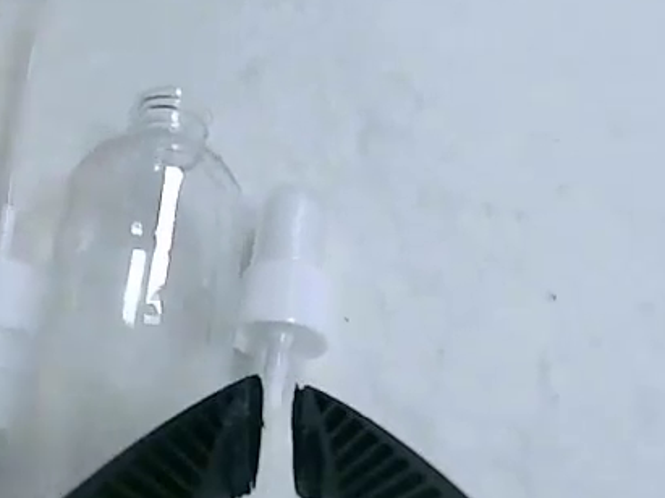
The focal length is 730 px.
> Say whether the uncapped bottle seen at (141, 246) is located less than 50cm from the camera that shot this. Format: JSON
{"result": true}
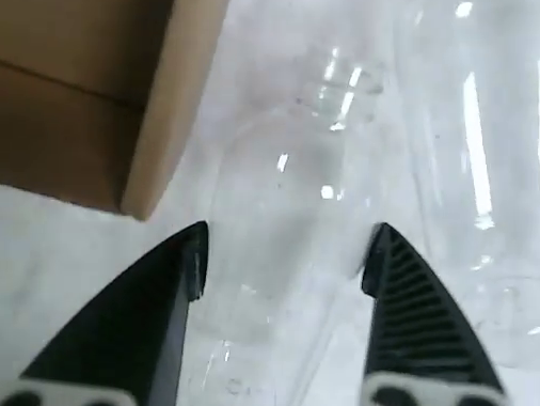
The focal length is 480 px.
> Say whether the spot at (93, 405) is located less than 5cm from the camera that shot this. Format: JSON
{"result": false}
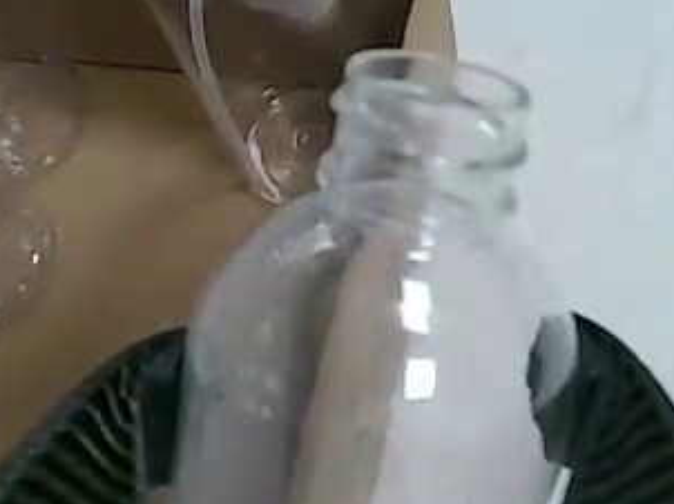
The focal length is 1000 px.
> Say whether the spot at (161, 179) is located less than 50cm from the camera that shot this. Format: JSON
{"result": true}
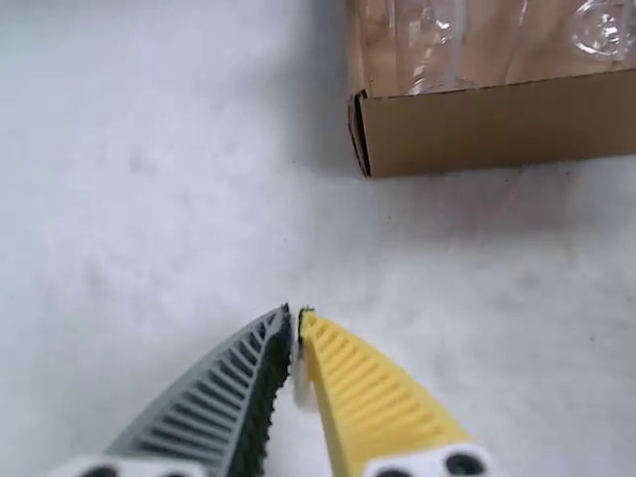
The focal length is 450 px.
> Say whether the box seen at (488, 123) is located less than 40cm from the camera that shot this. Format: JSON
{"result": true}
